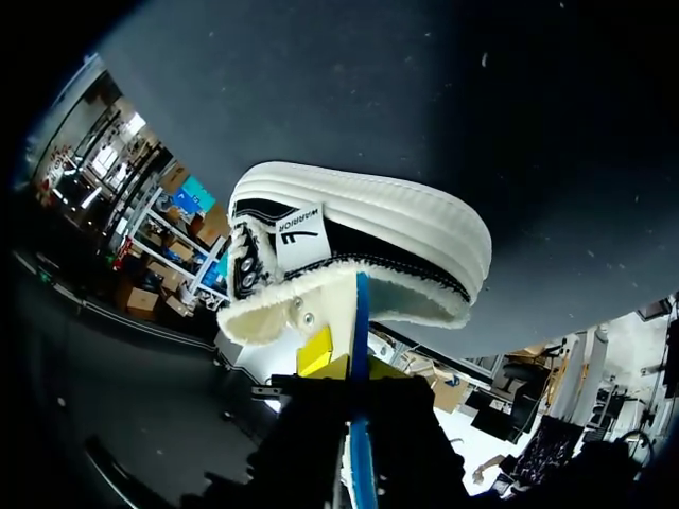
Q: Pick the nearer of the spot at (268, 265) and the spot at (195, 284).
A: spot at (268, 265)
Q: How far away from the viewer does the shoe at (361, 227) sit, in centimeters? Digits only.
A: 10.8
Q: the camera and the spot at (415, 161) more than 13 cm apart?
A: No
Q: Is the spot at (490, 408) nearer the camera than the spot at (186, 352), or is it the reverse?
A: spot at (490, 408)
